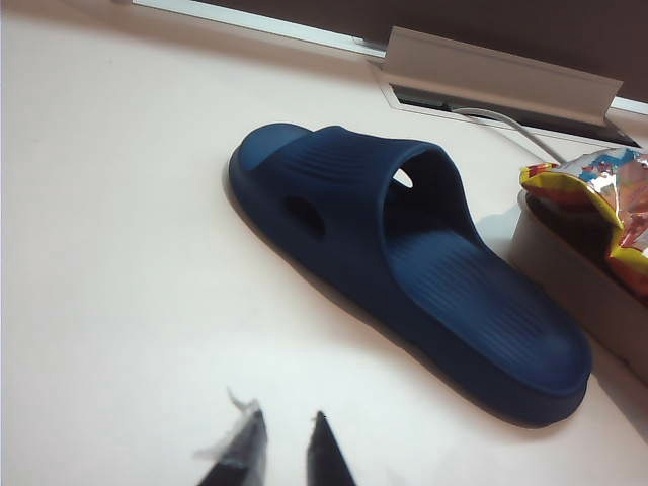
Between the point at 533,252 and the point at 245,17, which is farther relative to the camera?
the point at 245,17

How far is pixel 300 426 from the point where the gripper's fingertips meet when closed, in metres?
0.126

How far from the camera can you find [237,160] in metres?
0.318

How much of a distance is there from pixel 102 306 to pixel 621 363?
31.6 centimetres

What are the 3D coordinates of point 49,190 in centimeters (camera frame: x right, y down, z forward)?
(-17.4, -3.3, 28.3)

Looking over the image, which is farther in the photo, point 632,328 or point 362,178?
point 632,328

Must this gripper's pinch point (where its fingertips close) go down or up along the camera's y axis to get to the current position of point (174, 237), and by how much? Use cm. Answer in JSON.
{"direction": "up", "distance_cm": 4.2}

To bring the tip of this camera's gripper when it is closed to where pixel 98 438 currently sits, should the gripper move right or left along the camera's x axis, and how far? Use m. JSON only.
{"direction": "left", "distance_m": 0.085}

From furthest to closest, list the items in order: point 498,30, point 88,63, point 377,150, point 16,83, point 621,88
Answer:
1. point 621,88
2. point 498,30
3. point 88,63
4. point 16,83
5. point 377,150

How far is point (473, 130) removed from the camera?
537 mm

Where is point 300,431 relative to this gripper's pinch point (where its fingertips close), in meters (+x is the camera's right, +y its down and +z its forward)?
(-0.006, 0.048, 0.116)

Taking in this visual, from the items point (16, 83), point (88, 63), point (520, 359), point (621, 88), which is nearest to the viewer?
point (520, 359)

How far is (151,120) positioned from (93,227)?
13.5 centimetres

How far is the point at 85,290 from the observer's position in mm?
237

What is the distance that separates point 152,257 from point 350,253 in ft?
0.374

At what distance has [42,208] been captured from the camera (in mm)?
271

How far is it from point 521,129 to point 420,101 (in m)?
0.128

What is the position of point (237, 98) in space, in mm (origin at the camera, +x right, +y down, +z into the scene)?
(-91, -139, 440)

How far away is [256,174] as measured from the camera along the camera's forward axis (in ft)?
0.986

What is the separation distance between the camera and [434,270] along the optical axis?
0.915ft

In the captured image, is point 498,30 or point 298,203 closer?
point 298,203

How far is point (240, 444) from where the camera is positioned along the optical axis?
20.0cm

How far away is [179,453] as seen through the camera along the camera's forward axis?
19.1 centimetres

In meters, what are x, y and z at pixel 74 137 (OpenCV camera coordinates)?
(-0.185, -0.077, 0.330)

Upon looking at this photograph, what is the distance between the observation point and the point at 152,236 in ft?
0.910

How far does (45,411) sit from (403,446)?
0.514 ft

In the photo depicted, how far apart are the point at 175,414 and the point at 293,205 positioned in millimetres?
137
